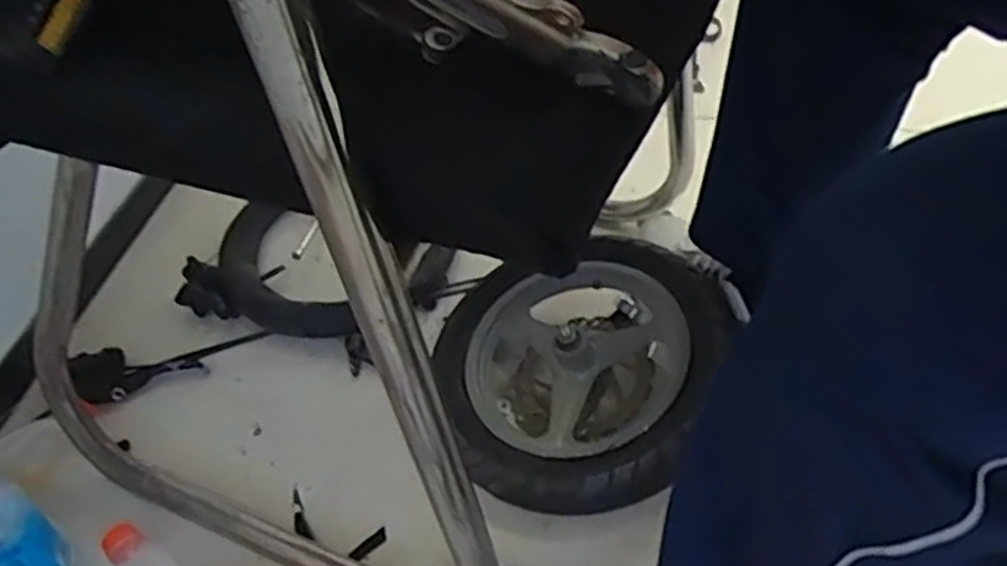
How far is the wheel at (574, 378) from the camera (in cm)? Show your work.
Opposite edges: (431, 358), (722, 358)
Physical span ≈ 27.5 cm
Span in the image = 722 - 431 = 291 px
Focal length ≈ 800 px
Depth = focal length · physical span / span in the image = 800 · 27.5 / 291 = 75.6 cm
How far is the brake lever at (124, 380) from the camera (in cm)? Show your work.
Opposite edges: (74, 390), (203, 363)
Physical span ≈ 14.1 cm
Span in the image = √((203 - 74)² + (390 - 363)²) = 132 px
Depth = focal length · physical span / span in the image = 800 · 14.1 / 132 = 85.5 cm
